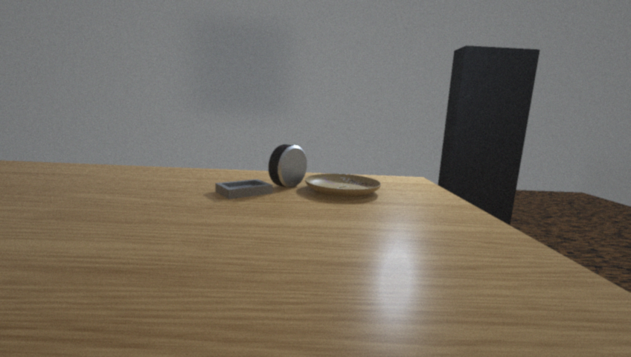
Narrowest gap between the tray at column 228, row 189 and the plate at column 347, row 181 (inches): 3
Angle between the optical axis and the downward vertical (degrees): 79
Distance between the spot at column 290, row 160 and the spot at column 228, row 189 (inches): 5
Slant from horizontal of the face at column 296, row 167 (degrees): 90
